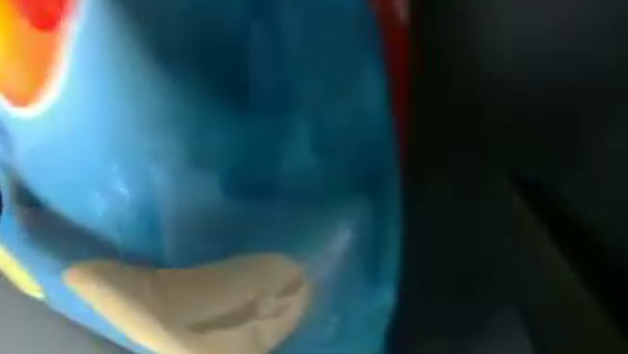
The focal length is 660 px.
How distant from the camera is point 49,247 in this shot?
0.382 ft

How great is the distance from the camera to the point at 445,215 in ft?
0.616

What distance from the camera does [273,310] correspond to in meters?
0.117

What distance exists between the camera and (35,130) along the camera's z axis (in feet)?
0.331

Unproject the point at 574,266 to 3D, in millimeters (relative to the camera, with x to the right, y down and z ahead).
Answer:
(36, 13, 101)

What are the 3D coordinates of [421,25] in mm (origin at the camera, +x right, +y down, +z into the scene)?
(30, -45, 209)

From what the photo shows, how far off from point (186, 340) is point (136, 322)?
10mm

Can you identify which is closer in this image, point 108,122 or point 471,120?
point 108,122

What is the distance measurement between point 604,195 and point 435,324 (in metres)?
0.053

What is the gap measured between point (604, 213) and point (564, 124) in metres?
0.026

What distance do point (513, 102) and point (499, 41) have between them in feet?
0.062

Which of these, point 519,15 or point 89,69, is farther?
point 519,15

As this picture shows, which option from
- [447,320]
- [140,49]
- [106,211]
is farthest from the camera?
[447,320]

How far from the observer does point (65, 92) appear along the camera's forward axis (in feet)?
0.303

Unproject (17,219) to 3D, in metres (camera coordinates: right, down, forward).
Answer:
(-0.057, 0.008, 0.118)

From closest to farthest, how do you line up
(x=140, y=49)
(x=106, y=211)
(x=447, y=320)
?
(x=140, y=49), (x=106, y=211), (x=447, y=320)

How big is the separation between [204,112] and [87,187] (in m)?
0.026

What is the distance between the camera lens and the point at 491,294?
0.584 feet

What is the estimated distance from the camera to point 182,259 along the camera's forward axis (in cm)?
10.6

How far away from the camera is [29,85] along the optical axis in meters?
0.097

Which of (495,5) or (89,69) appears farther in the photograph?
(495,5)

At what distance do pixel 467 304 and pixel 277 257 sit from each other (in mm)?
83

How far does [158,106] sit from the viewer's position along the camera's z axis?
8.7cm
